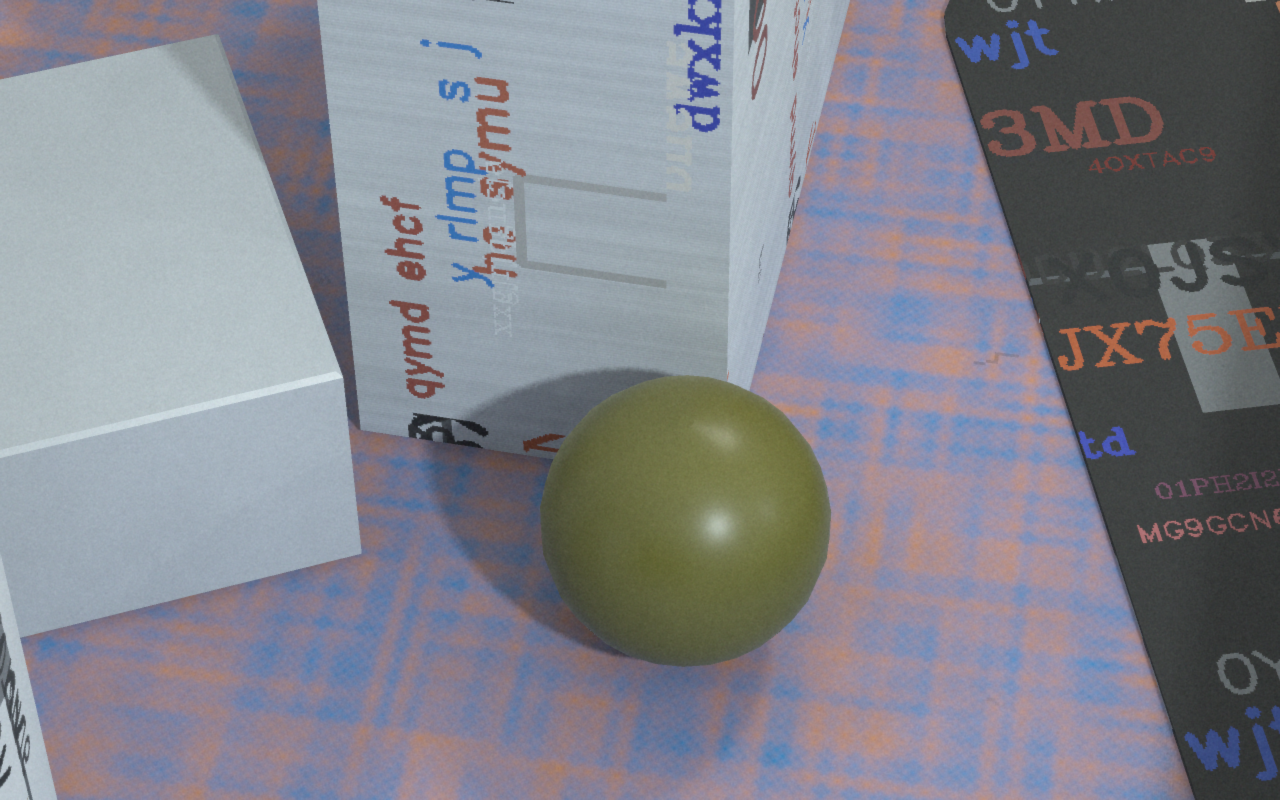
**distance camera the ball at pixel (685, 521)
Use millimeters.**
Approx. 454 millimeters.

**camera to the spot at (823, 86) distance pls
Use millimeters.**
Approx. 565 millimeters.

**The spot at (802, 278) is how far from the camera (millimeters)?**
Approx. 540 millimeters.

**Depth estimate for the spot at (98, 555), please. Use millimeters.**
Approx. 480 millimeters.

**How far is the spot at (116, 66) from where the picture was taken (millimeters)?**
Approx. 516 millimeters.

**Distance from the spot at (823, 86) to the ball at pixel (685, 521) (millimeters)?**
Approx. 135 millimeters.

